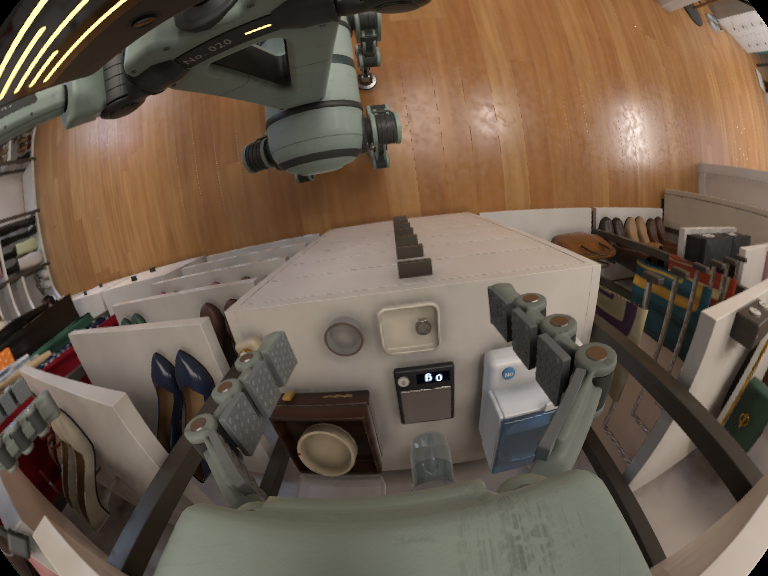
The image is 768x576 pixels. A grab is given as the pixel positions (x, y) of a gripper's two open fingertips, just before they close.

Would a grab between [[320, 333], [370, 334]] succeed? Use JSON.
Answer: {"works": true}

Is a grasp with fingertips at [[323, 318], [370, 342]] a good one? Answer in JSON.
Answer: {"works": true}

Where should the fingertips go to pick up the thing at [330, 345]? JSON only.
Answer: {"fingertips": [[319, 326], [370, 341]]}

